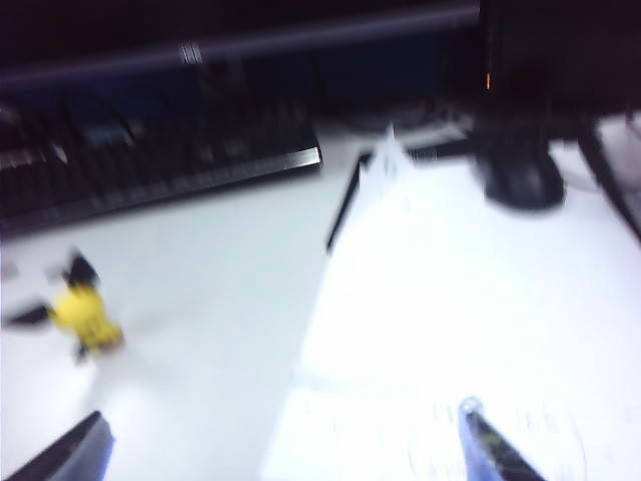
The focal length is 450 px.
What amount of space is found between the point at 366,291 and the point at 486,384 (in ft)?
0.362

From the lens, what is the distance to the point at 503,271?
0.341 metres

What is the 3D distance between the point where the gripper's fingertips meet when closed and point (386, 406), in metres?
0.183

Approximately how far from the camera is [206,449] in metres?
0.258

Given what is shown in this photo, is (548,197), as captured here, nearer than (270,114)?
Yes

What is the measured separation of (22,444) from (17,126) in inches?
18.29

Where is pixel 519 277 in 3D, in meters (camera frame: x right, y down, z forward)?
(0.141, 0.028, 0.333)

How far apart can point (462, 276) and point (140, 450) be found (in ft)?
0.795

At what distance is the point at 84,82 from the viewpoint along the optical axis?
23.33 inches

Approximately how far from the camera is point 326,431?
0.840 ft

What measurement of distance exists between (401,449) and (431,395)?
0.038 meters

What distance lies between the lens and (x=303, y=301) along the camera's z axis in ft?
1.139

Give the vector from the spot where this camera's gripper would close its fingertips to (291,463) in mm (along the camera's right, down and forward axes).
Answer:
(-9, 83, 148)

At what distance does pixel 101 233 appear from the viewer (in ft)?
1.553

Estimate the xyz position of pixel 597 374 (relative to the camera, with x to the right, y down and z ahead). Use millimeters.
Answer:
(154, 77, 260)

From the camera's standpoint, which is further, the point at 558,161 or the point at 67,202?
the point at 67,202

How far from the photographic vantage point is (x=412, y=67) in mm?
609

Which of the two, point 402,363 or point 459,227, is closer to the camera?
point 402,363

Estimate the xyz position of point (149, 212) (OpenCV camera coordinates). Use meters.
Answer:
(-0.192, -0.028, 0.496)

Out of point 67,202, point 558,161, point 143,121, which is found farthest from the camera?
point 143,121

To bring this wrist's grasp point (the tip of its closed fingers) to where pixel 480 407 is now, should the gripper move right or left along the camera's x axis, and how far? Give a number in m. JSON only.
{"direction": "right", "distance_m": 0.094}

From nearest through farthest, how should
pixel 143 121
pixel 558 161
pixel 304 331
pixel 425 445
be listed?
pixel 425 445, pixel 304 331, pixel 558 161, pixel 143 121

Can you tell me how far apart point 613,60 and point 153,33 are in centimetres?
47.0

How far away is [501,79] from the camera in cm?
50.1

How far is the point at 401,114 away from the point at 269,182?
0.217m

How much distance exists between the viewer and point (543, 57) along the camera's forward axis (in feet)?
1.553

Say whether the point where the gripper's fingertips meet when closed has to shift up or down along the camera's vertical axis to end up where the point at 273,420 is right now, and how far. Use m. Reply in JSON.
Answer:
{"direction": "down", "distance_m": 0.069}
